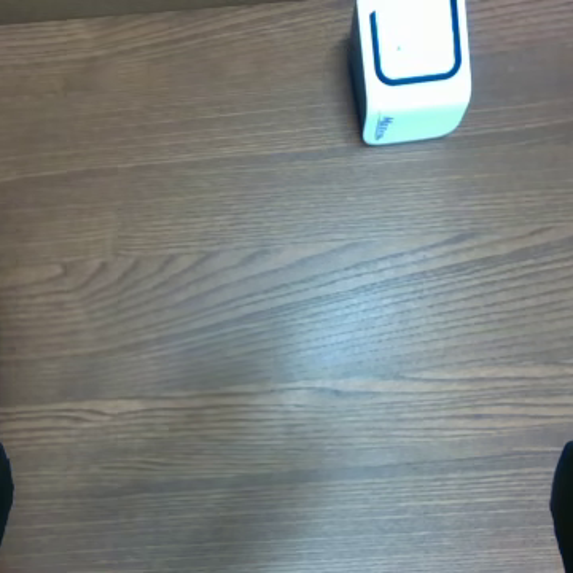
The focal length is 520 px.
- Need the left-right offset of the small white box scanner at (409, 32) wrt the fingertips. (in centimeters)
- 11.1 cm to the right.
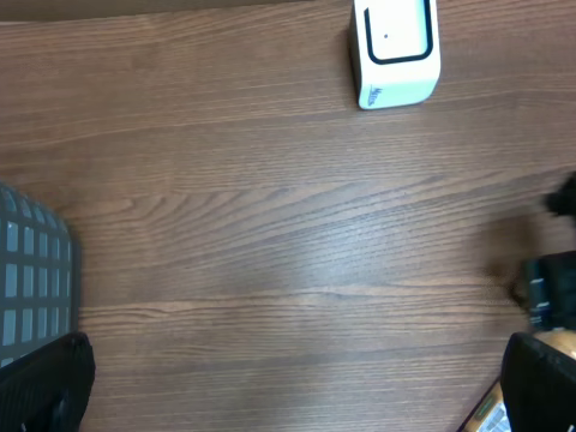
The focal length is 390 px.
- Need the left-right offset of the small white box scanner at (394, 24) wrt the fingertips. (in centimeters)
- 11.1 cm to the right.
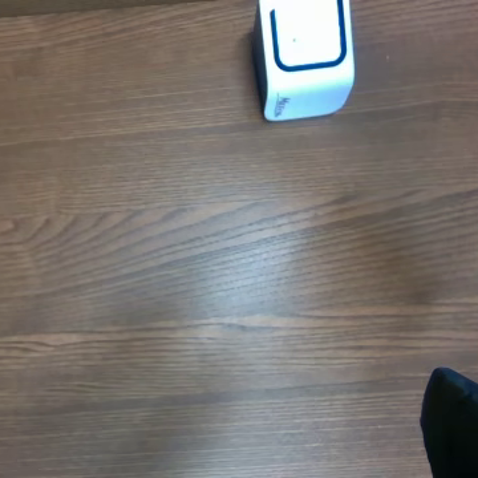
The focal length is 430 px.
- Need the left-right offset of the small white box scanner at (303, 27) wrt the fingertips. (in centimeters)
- 11.1 cm to the right.
